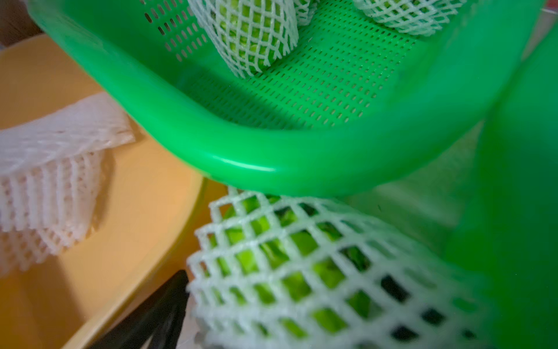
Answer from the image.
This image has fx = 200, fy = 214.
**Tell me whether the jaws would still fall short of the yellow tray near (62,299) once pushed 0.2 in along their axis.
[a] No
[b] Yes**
[b] Yes

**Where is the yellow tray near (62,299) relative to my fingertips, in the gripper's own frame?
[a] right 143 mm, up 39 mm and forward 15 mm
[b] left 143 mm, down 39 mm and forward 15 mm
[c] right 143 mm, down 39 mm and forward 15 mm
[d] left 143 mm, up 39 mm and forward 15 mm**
[b] left 143 mm, down 39 mm and forward 15 mm

